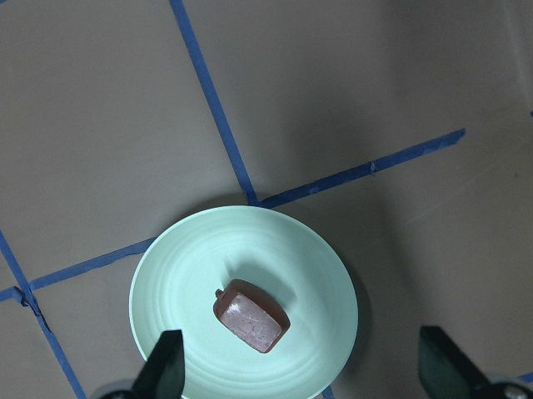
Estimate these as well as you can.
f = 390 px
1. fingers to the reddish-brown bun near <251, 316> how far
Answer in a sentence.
The gap between the jaw tips and the reddish-brown bun near <251, 316> is about 15.6 cm.
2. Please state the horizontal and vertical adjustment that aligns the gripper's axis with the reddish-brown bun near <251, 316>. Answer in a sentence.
The sideways and vertical offset from the gripper's axis to the reddish-brown bun near <251, 316> is 2.8 cm to the left and 5.2 cm down.
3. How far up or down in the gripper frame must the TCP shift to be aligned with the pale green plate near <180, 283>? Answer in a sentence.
The gripper's vertical error to the pale green plate near <180, 283>, expressed in its own frame, is 3.9 cm down.
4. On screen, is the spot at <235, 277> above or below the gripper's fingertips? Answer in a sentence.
The spot at <235, 277> appears above the gripper's fingertips in the photo.
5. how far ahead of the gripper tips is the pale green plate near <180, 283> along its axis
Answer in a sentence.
The pale green plate near <180, 283> lies ahead of the gripper tips, along the gripper axis, by 18.8 cm.
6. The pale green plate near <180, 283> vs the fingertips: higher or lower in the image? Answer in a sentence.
In the image, the pale green plate near <180, 283> appears higher than the fingertips.
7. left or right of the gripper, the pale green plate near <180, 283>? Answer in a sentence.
The lateral correction needed for the pale green plate near <180, 283> is to the left.
